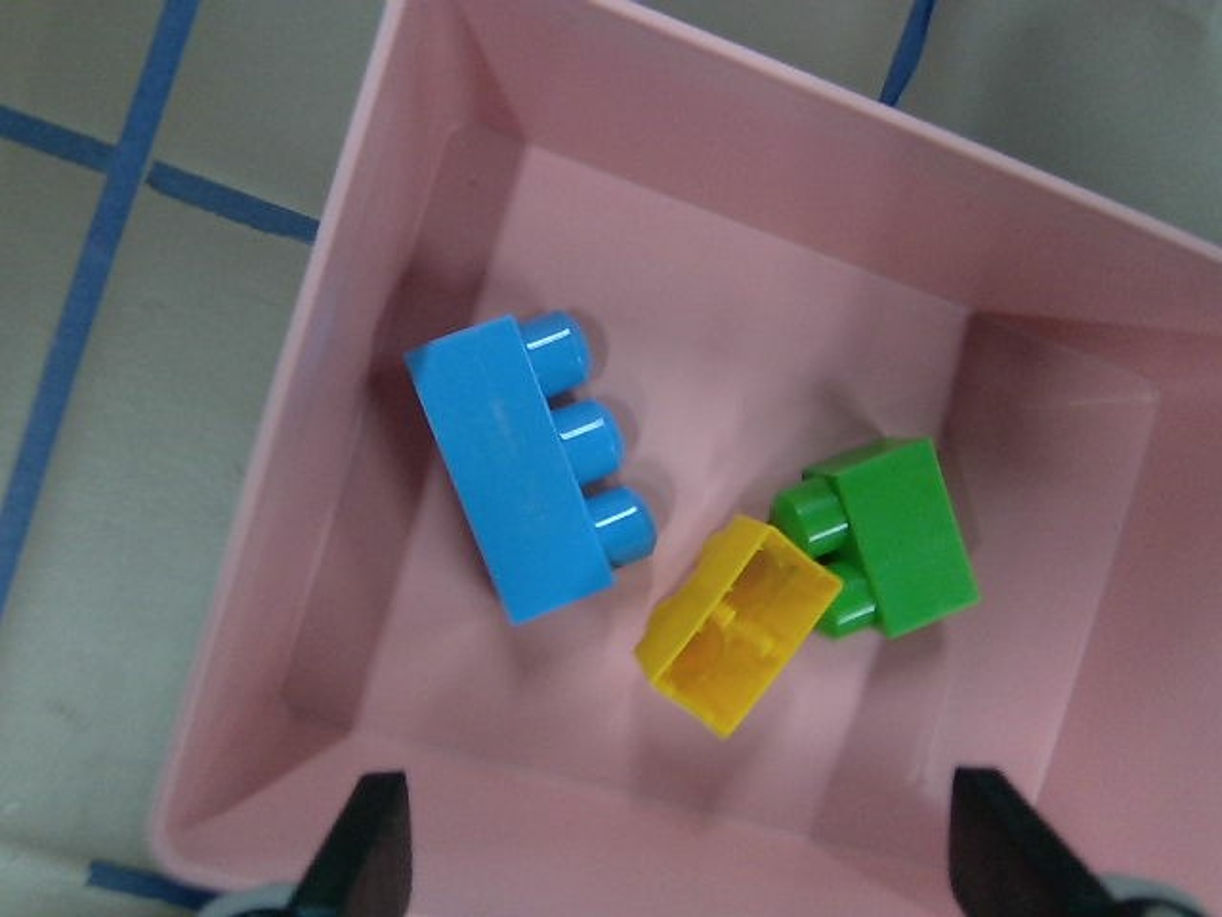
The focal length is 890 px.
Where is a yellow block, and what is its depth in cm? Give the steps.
Pixel: (718, 640)
Opposite edges: (673, 699), (791, 544)
Apparent size = √((791 − 673)² + (699 − 544)²) = 195 px
Physical size ≈ 6.2 cm
Depth = focal length × physical size ÷ apparent size = 890 × 6.2 ÷ 195 = 28.3 cm
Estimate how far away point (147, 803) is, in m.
0.312
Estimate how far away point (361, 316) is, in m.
0.271
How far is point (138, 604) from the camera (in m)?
0.307
